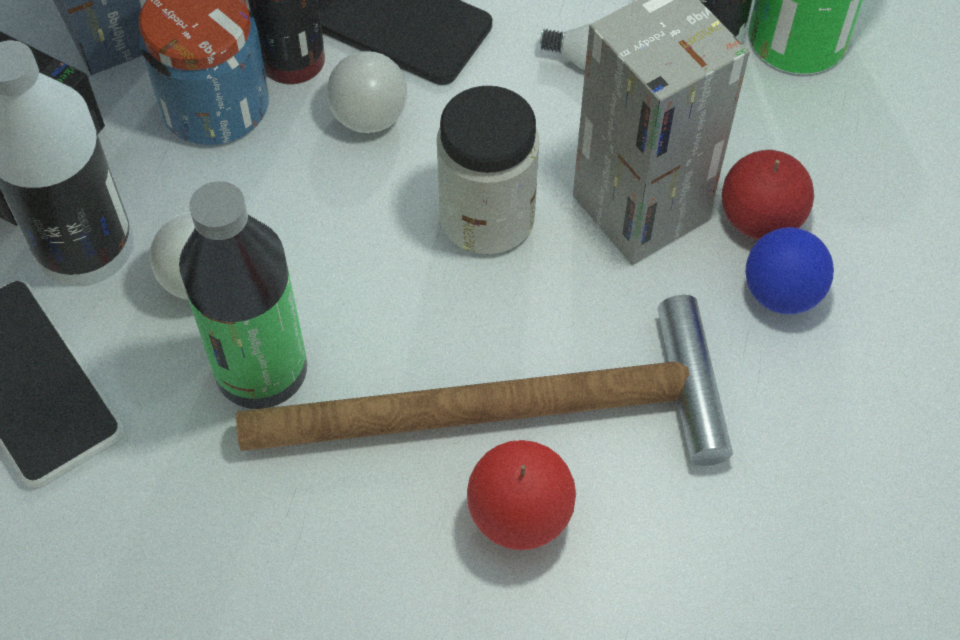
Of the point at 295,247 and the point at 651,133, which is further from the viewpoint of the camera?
the point at 295,247

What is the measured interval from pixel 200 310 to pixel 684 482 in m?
0.316

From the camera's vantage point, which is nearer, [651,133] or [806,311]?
[651,133]

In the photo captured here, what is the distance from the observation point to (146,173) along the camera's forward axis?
104.4 cm

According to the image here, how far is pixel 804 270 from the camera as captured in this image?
0.943 metres

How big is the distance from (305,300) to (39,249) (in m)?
0.175

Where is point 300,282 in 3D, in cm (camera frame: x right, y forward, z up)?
(-12.1, 99.9, 2.5)

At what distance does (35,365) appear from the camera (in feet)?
3.143

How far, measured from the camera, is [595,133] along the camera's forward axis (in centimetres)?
95.0

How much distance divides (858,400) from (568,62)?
33.1 cm

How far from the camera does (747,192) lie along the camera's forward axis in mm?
977

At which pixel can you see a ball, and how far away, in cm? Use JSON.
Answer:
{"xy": [789, 270], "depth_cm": 94.3}

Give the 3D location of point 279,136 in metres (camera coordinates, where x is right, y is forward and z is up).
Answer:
(-0.143, 1.060, 0.131)

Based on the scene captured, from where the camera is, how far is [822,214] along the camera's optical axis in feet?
3.371

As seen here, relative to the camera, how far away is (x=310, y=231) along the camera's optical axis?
102.0 cm

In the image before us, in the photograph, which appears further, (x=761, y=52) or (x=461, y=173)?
(x=761, y=52)

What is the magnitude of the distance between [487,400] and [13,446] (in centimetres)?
29.8

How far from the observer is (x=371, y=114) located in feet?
3.358
